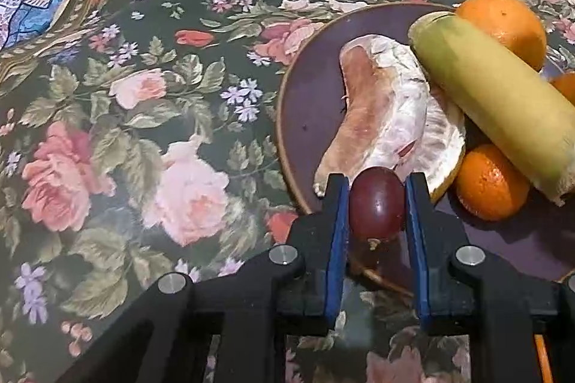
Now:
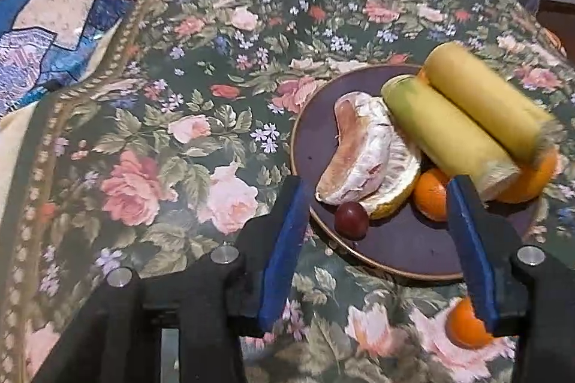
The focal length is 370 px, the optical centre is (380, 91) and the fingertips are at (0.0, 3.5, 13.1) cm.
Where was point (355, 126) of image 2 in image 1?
[373, 81]
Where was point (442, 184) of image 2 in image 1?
[496, 169]
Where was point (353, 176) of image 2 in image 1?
[374, 160]
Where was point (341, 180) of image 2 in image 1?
[355, 164]
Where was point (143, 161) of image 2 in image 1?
[74, 136]
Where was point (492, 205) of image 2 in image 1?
[568, 199]
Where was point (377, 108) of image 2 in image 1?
[405, 56]
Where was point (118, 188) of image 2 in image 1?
[42, 175]
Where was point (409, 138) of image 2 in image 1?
[448, 100]
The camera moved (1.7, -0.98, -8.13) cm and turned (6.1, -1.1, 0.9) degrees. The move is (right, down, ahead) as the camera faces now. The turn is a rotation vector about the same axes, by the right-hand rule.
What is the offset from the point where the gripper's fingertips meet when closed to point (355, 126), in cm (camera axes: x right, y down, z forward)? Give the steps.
Same point in image 1: (373, 81)
Lens distortion: small
With the camera's turn undone = (373, 81) rotated by (-6.1, 1.1, -0.9) degrees = (380, 121)
Disparity in x = 380 - 355 = 25 px
Pixels from centre = 380 - 380 = 0 px
Depth = (focal length * move right - pixels from centre * move ahead) / disparity = (370 * 1.7 - 0 * (-8.13)) / 25 = (629 - 0) / 25 = 629 / 25 = 25.2 cm
Right of the camera = (x - centre x) * depth / focal length = (355 - 380) * 25.2 / 370 = -1.7 cm
Down from the camera = (y - centre y) * depth / focal length = (126 - 91) * 25.2 / 370 = 2.4 cm
From the fingertips = (right, down, depth) - fingertips = (-1.7, 2.4, 25.2) - (0.0, 3.5, 13.1) = (-1.7, -1.1, 12.1) cm
Between the fingers? no
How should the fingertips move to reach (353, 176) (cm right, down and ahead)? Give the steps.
Same point in image 1: (374, 160)
Lens distortion: small
With the camera's turn undone = (374, 160) rotated by (-6.1, 1.1, -0.9) degrees = (382, 202)
Disparity in x = 382 - 353 = 29 px
Pixels from centre = 382 - 380 = 2 px
Depth = (focal length * move right - pixels from centre * move ahead) / disparity = (370 * 1.7 - 2 * (-8.13)) / 29 = (629 - (-16.26)) / 29 = 645.26 / 29 = 22.3 cm
Right of the camera = (x - centre x) * depth / focal length = (353 - 380) * 22.3 / 370 = -1.6 cm
Down from the camera = (y - centre y) * depth / focal length = (176 - 91) * 22.3 / 370 = 5.1 cm
From the fingertips = (right, down, depth) - fingertips = (-1.6, 5.1, 22.3) - (0.0, 3.5, 13.1) = (-1.6, 1.6, 9.2) cm
Between the fingers? no
